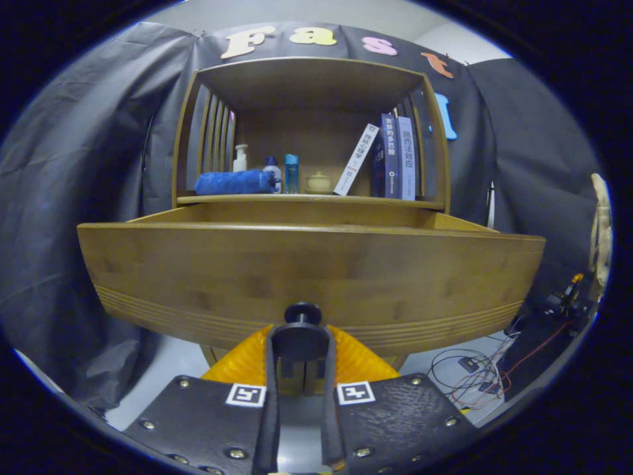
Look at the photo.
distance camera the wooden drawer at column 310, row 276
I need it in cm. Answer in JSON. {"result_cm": 14.0}
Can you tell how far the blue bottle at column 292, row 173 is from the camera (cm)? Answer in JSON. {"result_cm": 62.1}
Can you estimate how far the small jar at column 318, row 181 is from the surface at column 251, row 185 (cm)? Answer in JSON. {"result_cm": 24.0}
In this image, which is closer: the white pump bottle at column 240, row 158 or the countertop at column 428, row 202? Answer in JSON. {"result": "countertop"}
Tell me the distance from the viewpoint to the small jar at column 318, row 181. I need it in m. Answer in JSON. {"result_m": 0.606}
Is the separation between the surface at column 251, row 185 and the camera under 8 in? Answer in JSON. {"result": false}
